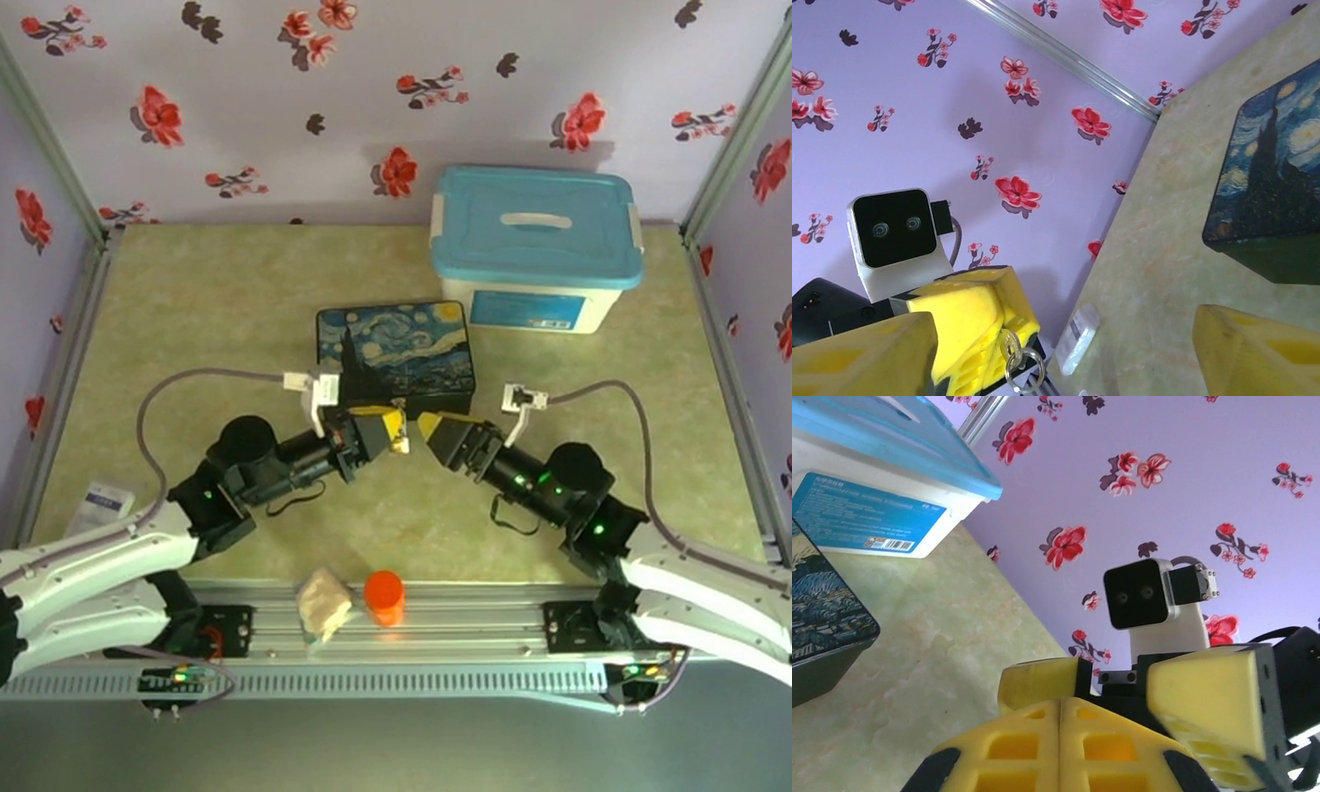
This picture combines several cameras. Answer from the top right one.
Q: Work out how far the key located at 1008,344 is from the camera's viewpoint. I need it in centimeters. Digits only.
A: 14
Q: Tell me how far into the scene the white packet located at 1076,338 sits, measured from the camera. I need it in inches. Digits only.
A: 22
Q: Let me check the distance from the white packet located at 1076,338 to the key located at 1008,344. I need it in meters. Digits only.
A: 0.46
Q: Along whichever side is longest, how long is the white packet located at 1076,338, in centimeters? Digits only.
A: 12
